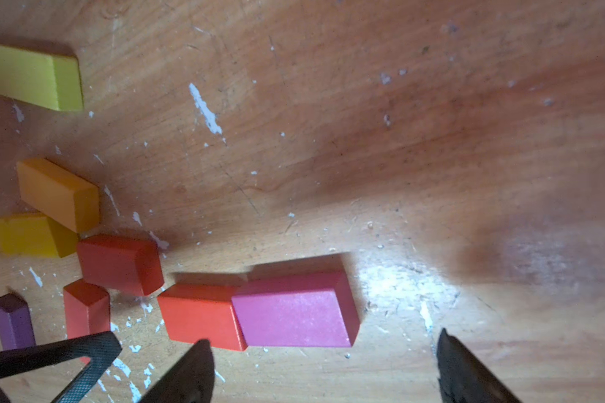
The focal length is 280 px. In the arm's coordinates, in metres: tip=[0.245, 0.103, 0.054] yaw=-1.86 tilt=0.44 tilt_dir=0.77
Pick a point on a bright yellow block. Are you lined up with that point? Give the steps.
Bright yellow block: at (26, 75)
Going straight down, the gripper lands at: (363, 284)
Error right in the image ~ -0.207 m
Error up in the image ~ 0.092 m
Image right, in the arm's axes = (cos(yaw), sin(yaw)) = (cos(-1.86), sin(-1.86)) = (-0.285, -0.958)
Image up, in the arm's axes = (-sin(yaw), cos(yaw)) = (0.958, -0.285)
Move = error right * image right + error up * image up = -0.207 * (-0.285, -0.958) + 0.092 * (0.958, -0.285) = (0.147, 0.172) m
New position = tip + move = (0.245, 0.103) + (0.147, 0.172) = (0.392, 0.275) m
Distance to move = sqrt(0.147**2 + 0.172**2) = 0.226 m
Lined up (within 0.02 m)? 0.226 >= 0.02, so no
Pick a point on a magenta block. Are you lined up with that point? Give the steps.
Magenta block: at (299, 311)
Going straight down, the gripper lands at: (363, 284)
Error right in the image ~ -0.026 m
Error up in the image ~ -0.011 m
Image right, in the arm's axes = (cos(yaw), sin(yaw)) = (cos(-1.86), sin(-1.86)) = (-0.285, -0.958)
Image up, in the arm's axes = (-sin(yaw), cos(yaw)) = (0.958, -0.285)
Move = error right * image right + error up * image up = -0.026 * (-0.285, -0.958) + (-0.011) * (0.958, -0.285) = (-0.003, 0.028) m
New position = tip + move = (0.245, 0.103) + (-0.003, 0.028) = (0.242, 0.131) m
Distance to move = sqrt((-0.003)**2 + 0.028**2) = 0.028 m
Lined up (within 0.02 m)? 0.028 >= 0.02, so no
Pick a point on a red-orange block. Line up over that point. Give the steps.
Red-orange block: at (119, 262)
Going straight down, the gripper lands at: (363, 284)
Error right in the image ~ -0.153 m
Error up in the image ~ -0.012 m (measured in the arm's xy plane; from this camera angle, the point appears above the landing spot)
Image right, in the arm's axes = (cos(yaw), sin(yaw)) = (cos(-1.86), sin(-1.86)) = (-0.285, -0.958)
Image up, in the arm's axes = (-sin(yaw), cos(yaw)) = (0.958, -0.285)
Move = error right * image right + error up * image up = -0.153 * (-0.285, -0.958) + (-0.012) * (0.958, -0.285) = (0.032, 0.150) m
New position = tip + move = (0.245, 0.103) + (0.032, 0.150) = (0.277, 0.253) m
Distance to move = sqrt(0.032**2 + 0.150**2) = 0.153 m
Lined up before the move (within 0.02 m)? 0.153 >= 0.02, so no
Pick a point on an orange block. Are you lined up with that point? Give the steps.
Orange block: at (195, 307)
Going straight down, the gripper lands at: (363, 284)
Error right in the image ~ -0.092 m
Error up in the image ~ -0.026 m
Image right, in the arm's axes = (cos(yaw), sin(yaw)) = (cos(-1.86), sin(-1.86)) = (-0.285, -0.958)
Image up, in the arm's axes = (-sin(yaw), cos(yaw)) = (0.958, -0.285)
Move = error right * image right + error up * image up = -0.092 * (-0.285, -0.958) + (-0.026) * (0.958, -0.285) = (0.001, 0.096) m
New position = tip + move = (0.245, 0.103) + (0.001, 0.096) = (0.246, 0.199) m
Distance to move = sqrt(0.001**2 + 0.096**2) = 0.096 m
Lined up (within 0.02 m)? 0.096 >= 0.02, so no
